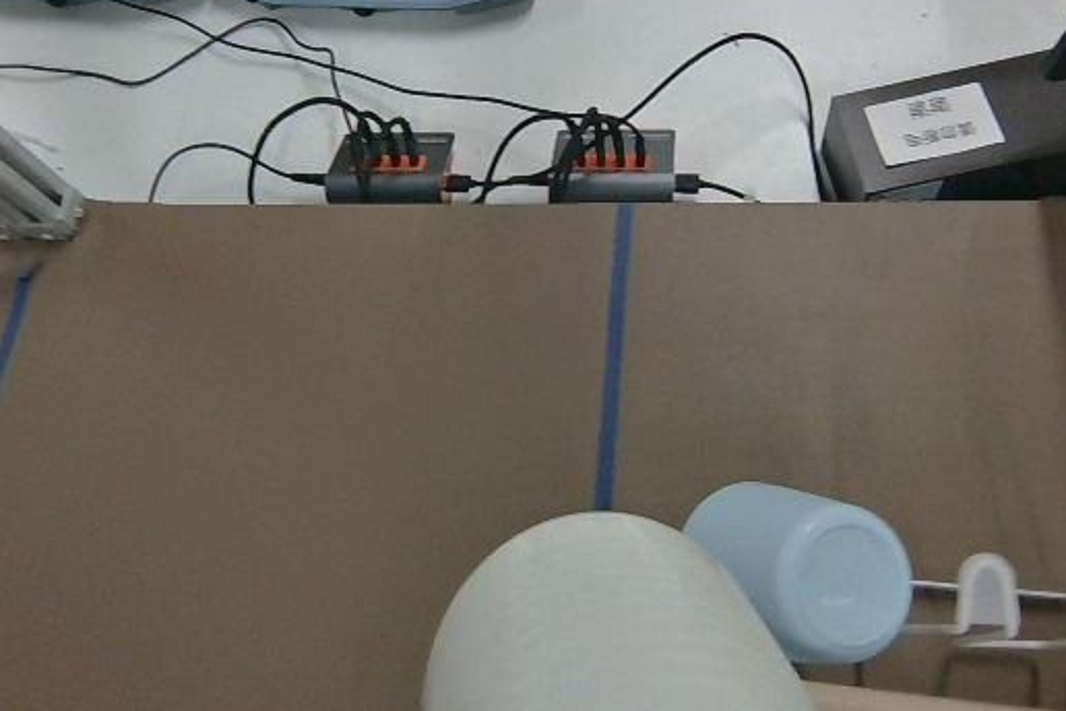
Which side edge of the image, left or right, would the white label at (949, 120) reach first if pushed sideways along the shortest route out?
right

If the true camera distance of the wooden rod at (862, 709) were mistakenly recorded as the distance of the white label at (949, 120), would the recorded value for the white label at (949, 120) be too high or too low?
too low

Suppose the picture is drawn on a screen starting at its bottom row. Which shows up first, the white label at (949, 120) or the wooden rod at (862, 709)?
the wooden rod

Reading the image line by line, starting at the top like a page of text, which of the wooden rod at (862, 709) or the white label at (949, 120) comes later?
the wooden rod

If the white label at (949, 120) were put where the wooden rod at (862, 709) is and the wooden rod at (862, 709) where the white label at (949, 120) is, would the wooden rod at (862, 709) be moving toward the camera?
no

